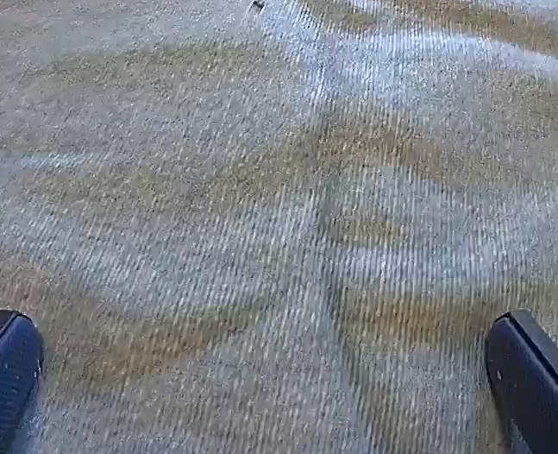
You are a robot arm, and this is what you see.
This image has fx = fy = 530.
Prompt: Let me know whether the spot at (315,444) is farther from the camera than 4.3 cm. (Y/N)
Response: Y

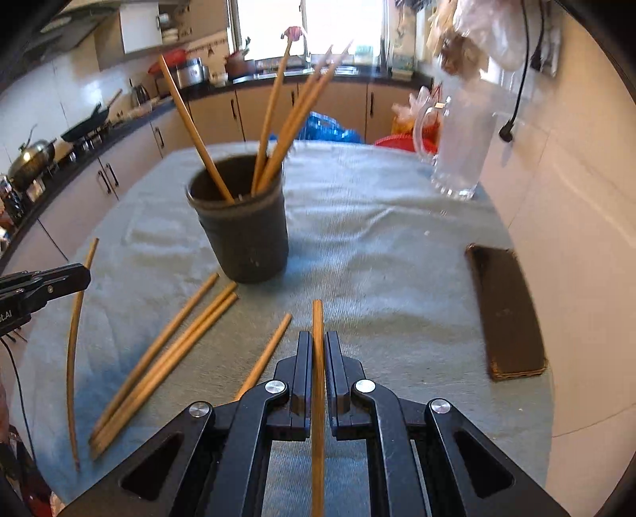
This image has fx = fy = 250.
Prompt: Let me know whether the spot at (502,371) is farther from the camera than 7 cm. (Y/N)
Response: Y

